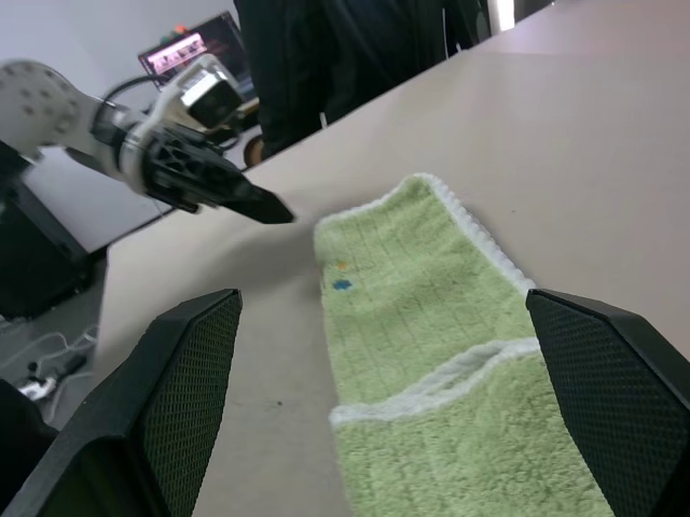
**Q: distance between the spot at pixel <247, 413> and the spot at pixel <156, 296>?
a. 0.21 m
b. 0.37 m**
a. 0.21 m

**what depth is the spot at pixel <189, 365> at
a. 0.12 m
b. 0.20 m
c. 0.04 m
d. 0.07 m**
d. 0.07 m

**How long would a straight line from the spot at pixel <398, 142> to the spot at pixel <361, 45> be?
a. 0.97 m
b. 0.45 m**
b. 0.45 m

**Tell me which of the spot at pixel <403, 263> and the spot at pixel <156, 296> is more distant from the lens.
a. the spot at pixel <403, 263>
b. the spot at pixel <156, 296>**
b. the spot at pixel <156, 296>

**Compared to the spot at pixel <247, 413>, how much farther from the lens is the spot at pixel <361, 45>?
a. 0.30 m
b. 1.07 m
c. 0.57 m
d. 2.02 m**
c. 0.57 m

